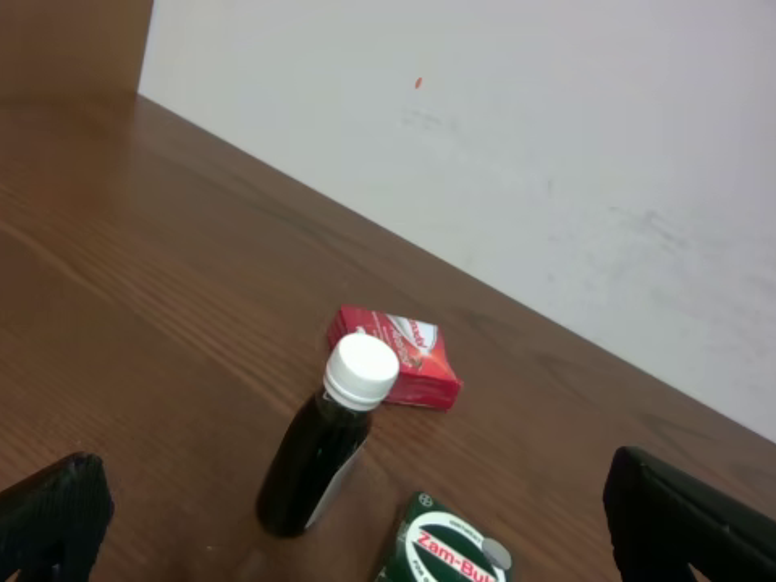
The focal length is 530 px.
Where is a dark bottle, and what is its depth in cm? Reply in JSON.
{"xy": [328, 430], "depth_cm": 22.9}
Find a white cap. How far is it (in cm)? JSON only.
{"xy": [361, 374], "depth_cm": 21.7}
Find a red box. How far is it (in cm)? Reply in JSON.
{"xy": [429, 385], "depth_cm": 37.6}
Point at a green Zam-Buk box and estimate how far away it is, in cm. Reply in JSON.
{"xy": [443, 552], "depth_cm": 26.3}
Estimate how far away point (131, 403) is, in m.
0.300
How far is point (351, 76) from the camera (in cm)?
60.4
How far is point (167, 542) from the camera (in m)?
0.244
